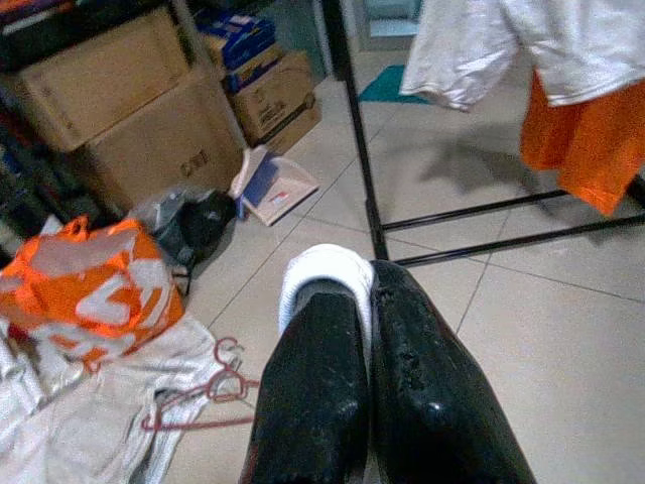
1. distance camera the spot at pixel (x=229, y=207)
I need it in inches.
49.8
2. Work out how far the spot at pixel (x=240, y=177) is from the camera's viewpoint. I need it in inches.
50.6
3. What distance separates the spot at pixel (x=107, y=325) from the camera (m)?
0.938
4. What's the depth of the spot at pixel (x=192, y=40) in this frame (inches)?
43.0
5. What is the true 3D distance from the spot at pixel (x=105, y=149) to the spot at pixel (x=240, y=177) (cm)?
38.1
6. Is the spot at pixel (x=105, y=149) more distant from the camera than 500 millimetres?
Yes
